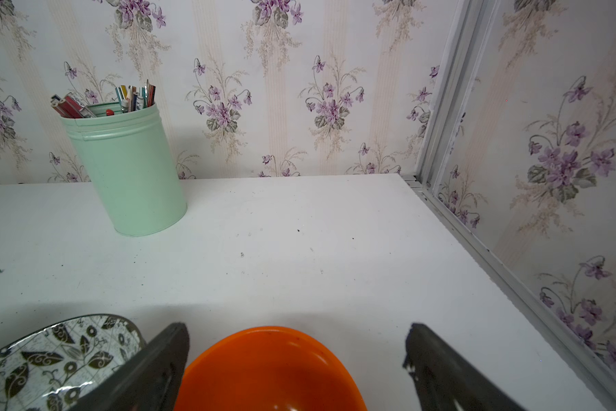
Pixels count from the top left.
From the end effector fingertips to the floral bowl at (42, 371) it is 18.7cm.
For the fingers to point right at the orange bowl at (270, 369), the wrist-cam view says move down.
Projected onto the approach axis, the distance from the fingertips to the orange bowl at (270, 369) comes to 3.1cm.
